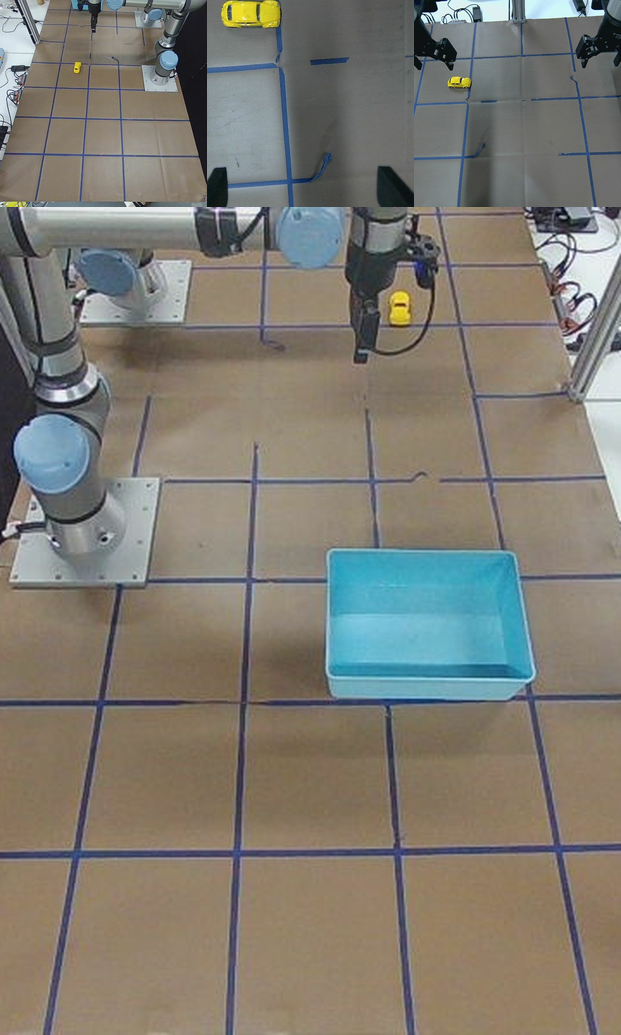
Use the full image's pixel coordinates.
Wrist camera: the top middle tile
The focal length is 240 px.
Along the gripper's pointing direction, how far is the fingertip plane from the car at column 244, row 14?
about 28.0 cm
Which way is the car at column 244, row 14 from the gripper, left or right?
left
